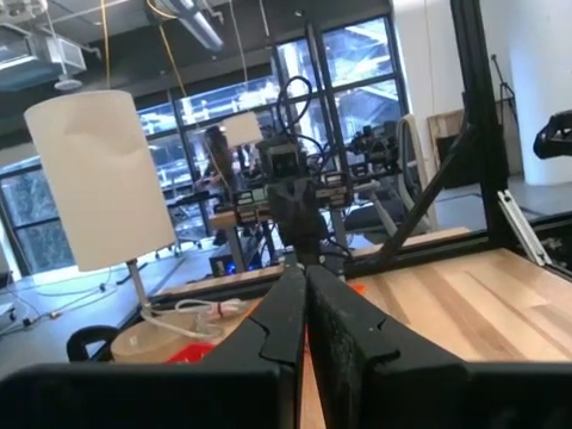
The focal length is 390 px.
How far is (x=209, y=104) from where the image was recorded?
4440mm

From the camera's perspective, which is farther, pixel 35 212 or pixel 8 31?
pixel 35 212

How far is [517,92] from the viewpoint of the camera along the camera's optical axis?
3.618 metres

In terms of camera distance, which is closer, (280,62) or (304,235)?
(304,235)

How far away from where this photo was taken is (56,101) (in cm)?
51.8

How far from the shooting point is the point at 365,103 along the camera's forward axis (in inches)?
167.00

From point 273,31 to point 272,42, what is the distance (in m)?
0.123

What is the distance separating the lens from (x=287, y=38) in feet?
14.065

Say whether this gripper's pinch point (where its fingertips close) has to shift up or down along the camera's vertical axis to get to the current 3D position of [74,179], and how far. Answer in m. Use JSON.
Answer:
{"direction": "up", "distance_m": 0.070}

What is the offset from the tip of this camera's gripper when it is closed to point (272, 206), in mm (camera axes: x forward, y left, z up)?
(478, 27, 32)

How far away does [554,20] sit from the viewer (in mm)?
3412

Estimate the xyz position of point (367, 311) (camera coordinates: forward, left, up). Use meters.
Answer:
(0.076, -0.016, -0.019)

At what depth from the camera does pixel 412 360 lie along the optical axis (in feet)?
0.191

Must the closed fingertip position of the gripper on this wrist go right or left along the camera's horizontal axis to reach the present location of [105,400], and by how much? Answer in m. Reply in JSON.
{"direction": "left", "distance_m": 0.023}

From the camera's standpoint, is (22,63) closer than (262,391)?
No

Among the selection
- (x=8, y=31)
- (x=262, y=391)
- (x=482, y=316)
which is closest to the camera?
(x=262, y=391)

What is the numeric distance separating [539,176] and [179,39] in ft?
13.522

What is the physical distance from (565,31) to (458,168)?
3.738 meters

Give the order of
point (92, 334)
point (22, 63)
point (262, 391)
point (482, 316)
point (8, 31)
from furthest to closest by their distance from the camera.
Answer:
1. point (22, 63)
2. point (8, 31)
3. point (92, 334)
4. point (482, 316)
5. point (262, 391)

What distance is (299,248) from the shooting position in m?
0.761

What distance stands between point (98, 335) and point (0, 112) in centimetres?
509.9

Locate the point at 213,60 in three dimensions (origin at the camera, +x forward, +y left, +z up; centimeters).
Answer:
(439.2, 82.9, 176.5)

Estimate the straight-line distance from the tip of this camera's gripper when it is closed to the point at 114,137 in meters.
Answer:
0.536

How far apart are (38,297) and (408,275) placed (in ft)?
15.878

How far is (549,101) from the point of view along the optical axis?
11.614ft

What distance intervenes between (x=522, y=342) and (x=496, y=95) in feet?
1.496

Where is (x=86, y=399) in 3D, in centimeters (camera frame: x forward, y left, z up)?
(3.4, 1.8, -1.7)
